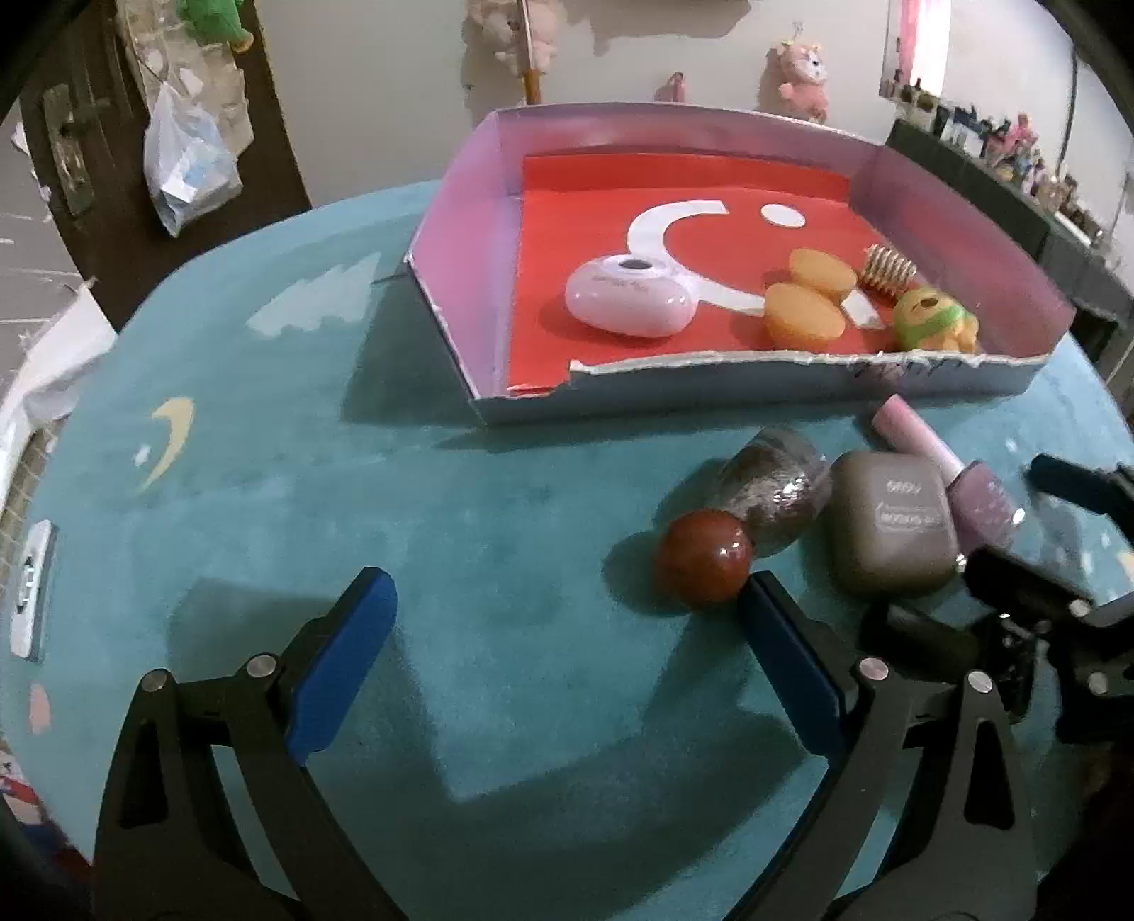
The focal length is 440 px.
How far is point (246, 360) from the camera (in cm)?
19.3
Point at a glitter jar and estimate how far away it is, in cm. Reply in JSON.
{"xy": [776, 488], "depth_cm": 10.6}
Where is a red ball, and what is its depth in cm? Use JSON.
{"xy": [703, 557], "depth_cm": 10.0}
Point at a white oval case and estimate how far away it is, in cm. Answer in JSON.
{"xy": [629, 296], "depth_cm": 15.0}
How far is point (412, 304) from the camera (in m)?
0.20
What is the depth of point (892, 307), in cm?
18.6
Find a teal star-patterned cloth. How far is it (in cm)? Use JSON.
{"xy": [283, 460], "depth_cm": 15.1}
